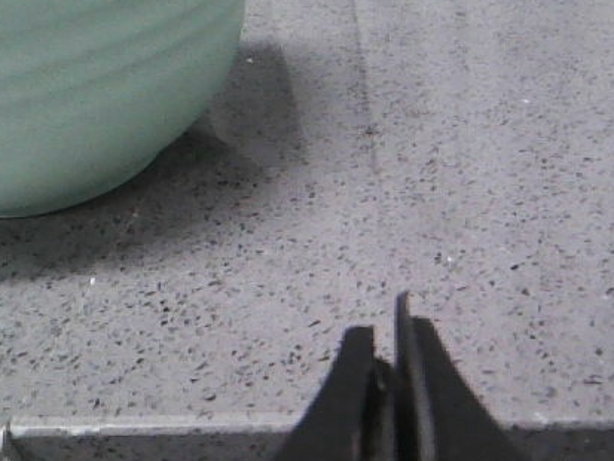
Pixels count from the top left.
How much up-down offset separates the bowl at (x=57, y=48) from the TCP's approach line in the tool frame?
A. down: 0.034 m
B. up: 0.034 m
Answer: B
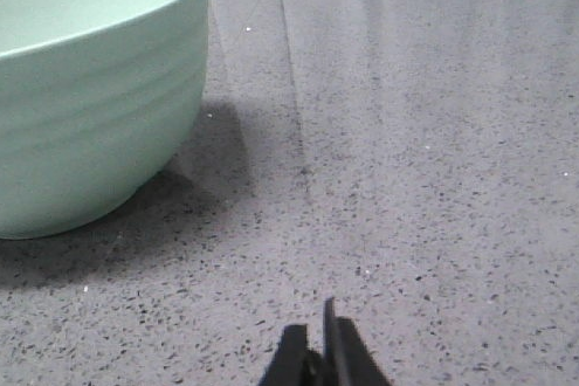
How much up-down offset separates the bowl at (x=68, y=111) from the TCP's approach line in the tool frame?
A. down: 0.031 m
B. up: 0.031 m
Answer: B
